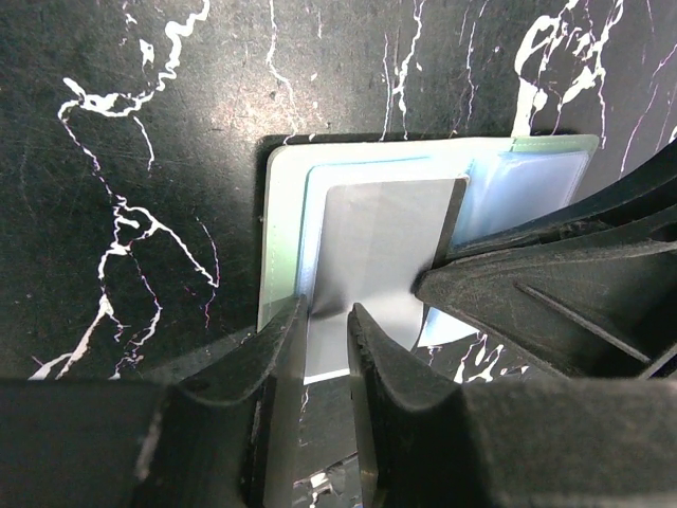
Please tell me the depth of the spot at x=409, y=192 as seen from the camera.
around 14.2 cm

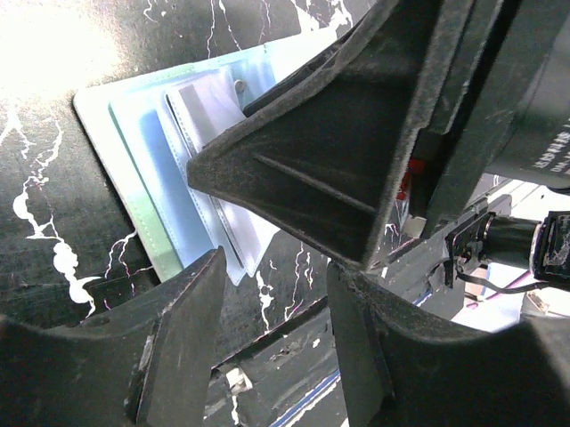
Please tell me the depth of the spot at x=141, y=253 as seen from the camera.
around 16.5 cm

